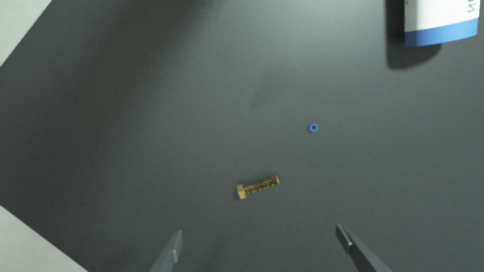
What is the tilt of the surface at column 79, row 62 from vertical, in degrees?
90

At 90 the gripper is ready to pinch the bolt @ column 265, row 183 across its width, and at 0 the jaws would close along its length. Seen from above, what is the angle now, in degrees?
20

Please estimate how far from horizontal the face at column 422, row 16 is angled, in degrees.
61

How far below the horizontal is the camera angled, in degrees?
70

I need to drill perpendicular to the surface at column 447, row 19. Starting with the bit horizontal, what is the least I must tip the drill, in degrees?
67

